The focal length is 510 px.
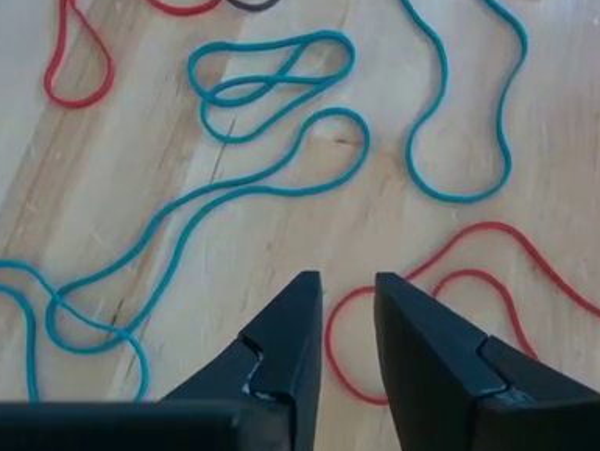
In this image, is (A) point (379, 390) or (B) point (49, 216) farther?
(B) point (49, 216)

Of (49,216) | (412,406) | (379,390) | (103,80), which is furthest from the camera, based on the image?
(103,80)

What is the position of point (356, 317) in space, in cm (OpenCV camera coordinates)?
(2.1, 3.4, 18.9)

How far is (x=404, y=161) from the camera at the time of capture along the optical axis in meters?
0.208

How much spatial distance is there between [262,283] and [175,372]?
0.045 m

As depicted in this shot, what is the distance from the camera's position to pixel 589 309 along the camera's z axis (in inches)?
7.28

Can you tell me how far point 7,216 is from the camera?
210mm

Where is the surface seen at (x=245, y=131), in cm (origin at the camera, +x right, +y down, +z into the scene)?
(-2.3, -4.0, 21.7)

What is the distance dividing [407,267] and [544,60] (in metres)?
0.115

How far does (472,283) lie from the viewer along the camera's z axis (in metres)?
0.191

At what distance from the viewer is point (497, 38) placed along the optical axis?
0.226 metres

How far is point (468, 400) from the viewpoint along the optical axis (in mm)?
63

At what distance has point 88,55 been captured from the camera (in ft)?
0.768

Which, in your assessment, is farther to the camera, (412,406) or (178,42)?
(178,42)

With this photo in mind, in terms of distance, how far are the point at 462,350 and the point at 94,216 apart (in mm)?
174

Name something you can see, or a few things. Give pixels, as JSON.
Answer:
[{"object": "red band", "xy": [511, 312]}]

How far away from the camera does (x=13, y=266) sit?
203mm

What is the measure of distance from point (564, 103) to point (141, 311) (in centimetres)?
19.4
